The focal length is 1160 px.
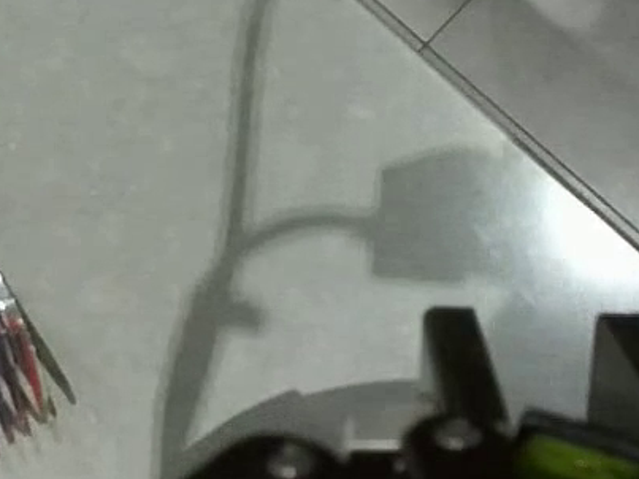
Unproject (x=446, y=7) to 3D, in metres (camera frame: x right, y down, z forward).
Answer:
(0.140, -0.256, 1.291)

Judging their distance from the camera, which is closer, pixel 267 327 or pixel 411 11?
pixel 267 327

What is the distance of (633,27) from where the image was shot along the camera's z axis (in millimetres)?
1261

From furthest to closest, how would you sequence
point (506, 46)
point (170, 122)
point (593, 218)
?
point (506, 46) > point (170, 122) > point (593, 218)

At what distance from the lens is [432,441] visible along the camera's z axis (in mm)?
126

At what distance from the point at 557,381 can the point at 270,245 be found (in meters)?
0.095

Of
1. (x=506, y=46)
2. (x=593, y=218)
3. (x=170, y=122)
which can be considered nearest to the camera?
(x=593, y=218)

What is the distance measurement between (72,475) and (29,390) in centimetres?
2.9

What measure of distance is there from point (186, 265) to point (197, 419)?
0.155 feet

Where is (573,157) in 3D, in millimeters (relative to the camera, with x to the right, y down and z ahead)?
(273, -88, 1250)

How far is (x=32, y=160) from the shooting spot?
1.219ft

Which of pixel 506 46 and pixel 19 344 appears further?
pixel 506 46

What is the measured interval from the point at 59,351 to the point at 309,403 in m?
0.080

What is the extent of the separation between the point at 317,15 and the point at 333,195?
0.058 m

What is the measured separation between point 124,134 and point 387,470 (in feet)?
0.841

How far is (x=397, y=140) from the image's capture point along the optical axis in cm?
35.6

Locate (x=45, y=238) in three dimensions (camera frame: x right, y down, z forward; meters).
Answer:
(-0.086, 0.000, 0.367)

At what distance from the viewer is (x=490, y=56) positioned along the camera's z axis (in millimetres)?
1277

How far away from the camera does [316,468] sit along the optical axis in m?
0.118

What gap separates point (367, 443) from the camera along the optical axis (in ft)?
1.123

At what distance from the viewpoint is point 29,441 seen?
0.356 meters

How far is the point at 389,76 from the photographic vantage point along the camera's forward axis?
0.359m

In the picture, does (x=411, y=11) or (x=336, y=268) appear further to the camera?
(x=411, y=11)
